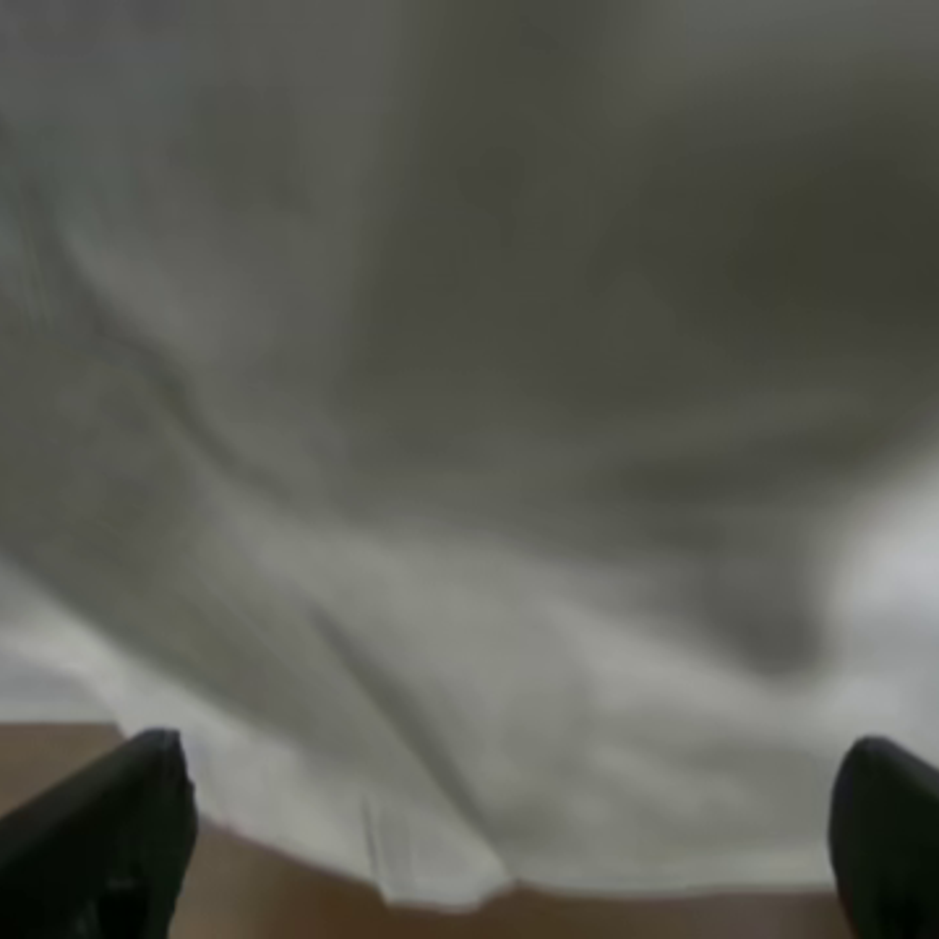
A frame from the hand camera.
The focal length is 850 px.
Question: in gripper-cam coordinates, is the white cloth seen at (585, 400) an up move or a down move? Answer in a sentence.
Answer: In the camera picture, the jaws need to travel toward the white cloth seen at (585, 400) by going up.

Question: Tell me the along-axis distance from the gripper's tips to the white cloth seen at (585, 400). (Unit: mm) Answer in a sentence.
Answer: Counting only the direction the gripper points, the white cloth seen at (585, 400) is ahead of the jaw tips by 28 millimetres.

